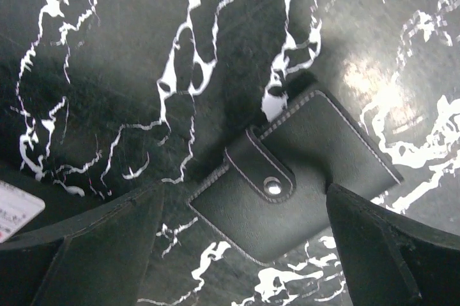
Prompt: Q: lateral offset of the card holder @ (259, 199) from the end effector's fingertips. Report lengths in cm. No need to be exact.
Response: 1 centimeter to the right

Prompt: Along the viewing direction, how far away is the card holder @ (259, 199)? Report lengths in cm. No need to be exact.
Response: Around 16 centimeters

